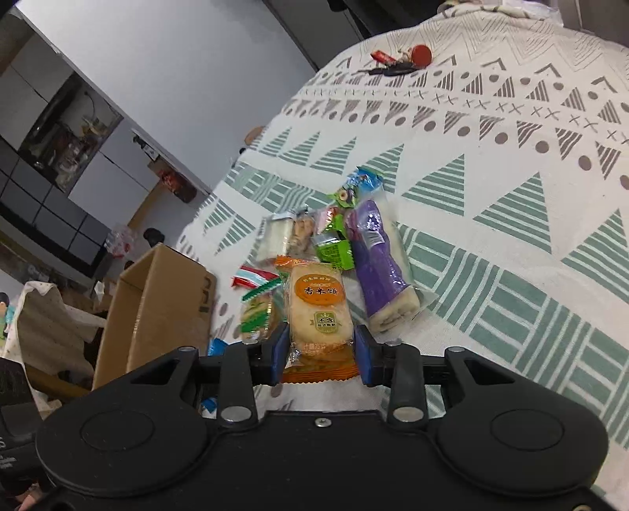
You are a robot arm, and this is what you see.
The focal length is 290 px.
<question>From the camera's point of view, how much farther is the surface at 328,10 than the surface at 548,353?</question>
<answer>around 84.2 cm</answer>
<question>What's the camera depth reading for the surface at 153,238?</question>
<answer>around 166.9 cm</answer>
<question>If you measured from the camera, how much farther would the surface at 152,206 be than the surface at 440,173?</question>
<answer>around 194.9 cm</answer>
<question>Estimate how far from the lens the surface at 331,443 is.</question>
<answer>around 4.9 cm</answer>
<question>how far apart the surface at 548,353 and the surface at 152,206</question>
<answer>around 267.1 cm</answer>
<question>Judging from the image, how far is the surface at 451,130 from the surface at 328,10?</question>
<answer>around 121.3 cm</answer>
<question>Could you tell me how far apart the surface at 331,443 and the surface at 153,238 really are?</question>
<answer>around 195.7 cm</answer>
